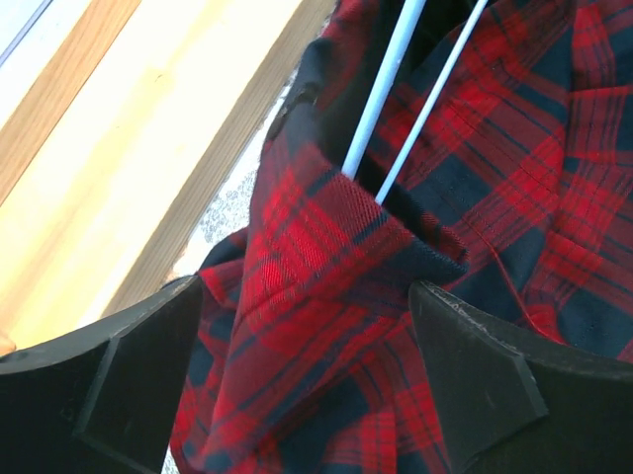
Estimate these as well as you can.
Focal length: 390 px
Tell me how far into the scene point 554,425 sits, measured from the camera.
About 6.3 centimeters.
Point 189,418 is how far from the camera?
About 30.6 centimeters.
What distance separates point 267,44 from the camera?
About 35.1 centimeters.
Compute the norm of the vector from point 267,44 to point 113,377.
About 33.9 centimeters.
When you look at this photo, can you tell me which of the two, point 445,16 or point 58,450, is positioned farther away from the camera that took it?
Point 445,16.
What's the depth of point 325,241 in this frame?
About 12.9 centimeters.
